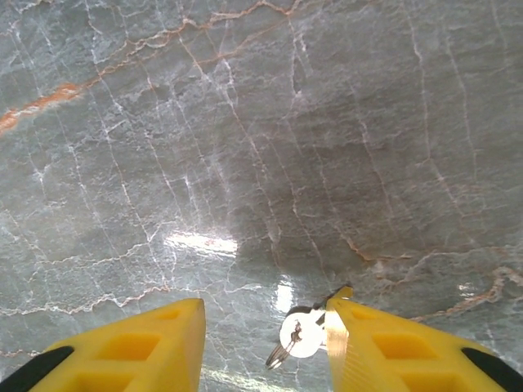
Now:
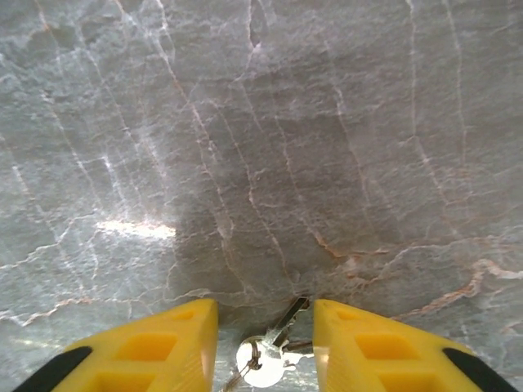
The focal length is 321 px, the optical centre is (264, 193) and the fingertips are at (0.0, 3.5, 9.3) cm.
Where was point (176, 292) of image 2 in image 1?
[234, 286]
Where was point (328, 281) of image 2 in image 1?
[360, 281]
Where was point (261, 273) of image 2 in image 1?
[303, 272]
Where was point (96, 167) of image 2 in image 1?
[178, 184]
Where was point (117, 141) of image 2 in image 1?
[194, 165]
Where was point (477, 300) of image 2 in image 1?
[500, 306]
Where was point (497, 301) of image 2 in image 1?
[520, 308]
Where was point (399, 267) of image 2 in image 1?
[422, 271]
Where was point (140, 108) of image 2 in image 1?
[212, 140]
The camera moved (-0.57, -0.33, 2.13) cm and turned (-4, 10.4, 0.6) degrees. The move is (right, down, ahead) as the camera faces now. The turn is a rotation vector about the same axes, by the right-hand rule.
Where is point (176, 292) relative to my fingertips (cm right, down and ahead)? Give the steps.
Match in image 1: (234, 286)
Lens distortion: small
With the camera's turn undone = (234, 286) rotated by (4, -10.4, -0.6) degrees = (176, 265)
Shift in y = 265 - 292 = -27 px
Pixels from centre = 265 - 193 = 72 px
Depth = (focal length * move down - pixels from centre * move ahead) / shift = (321 * (-0.33) - 72 * 2.13) / (-27) = (-105.93 - 153.36) / (-27) = -259.29 / (-27) = 9.6 cm
Right of the camera = (x - centre x) * depth / focal length = (176 - 264) * 9.6 / 321 = -2.6 cm
Down from the camera = (y - centre y) * depth / focal length = (292 - 193) * 9.6 / 321 = 3.0 cm
Offset = (right, down, depth) - fingertips = (-2.6, 3.0, 9.6) - (0.0, 3.5, 9.3) = (-2.6, -0.5, 0.3) cm
Would closing now pinch that exact spot? maybe
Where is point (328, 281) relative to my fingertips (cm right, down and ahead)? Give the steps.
Match in image 1: (360, 281)
Lens distortion: small
With the camera's turn undone = (360, 281) rotated by (4, -10.4, -0.6) degrees = (299, 254)
Shift in x = 299 - 328 = -29 px
Pixels from centre = 299 - 264 = 35 px
Depth = (focal length * move right - pixels from centre * move ahead) / shift = (321 * (-0.57) - 35 * 2.13) / (-29) = (-182.97 - 74.55) / (-29) = -257.52 / (-29) = 8.9 cm
Right of the camera = (x - centre x) * depth / focal length = (328 - 264) * 8.9 / 321 = 1.8 cm
Down from the camera = (y - centre y) * depth / focal length = (281 - 193) * 8.9 / 321 = 2.4 cm
Offset = (right, down, depth) - fingertips = (1.8, 2.4, 8.9) - (0.0, 3.5, 9.3) = (1.8, -1.1, -0.4) cm
Would closing now pinch that exact spot? maybe
